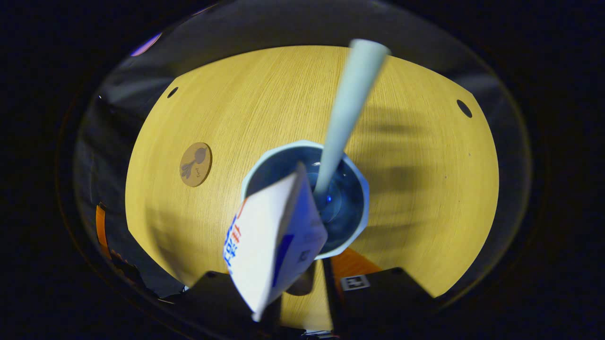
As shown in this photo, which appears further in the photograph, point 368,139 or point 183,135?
point 183,135

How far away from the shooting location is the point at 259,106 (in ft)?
0.74

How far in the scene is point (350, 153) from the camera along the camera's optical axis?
0.19 m

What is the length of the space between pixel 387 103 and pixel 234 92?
289 mm

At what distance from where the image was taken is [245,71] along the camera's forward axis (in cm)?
25.8

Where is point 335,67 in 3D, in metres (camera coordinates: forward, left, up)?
(0.229, -0.066, 0.243)

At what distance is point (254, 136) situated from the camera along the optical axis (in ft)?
0.70

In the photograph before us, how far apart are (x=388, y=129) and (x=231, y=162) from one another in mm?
242

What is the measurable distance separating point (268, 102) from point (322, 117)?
0.10 meters

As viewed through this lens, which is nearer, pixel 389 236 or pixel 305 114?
pixel 389 236

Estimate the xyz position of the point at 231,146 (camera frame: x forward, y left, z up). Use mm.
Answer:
(215, 112, 49)

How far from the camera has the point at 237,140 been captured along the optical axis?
0.21 m

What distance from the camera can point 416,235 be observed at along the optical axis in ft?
0.50

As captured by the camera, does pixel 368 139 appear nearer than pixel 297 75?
Yes

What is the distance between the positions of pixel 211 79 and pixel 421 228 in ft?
1.89

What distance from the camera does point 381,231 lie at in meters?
0.17

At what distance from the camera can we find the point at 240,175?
203 mm

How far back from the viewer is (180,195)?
0.688 ft

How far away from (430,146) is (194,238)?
17.15 inches

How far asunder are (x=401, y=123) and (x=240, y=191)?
271 mm

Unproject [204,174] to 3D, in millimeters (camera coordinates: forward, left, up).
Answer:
(207, 159, -2)
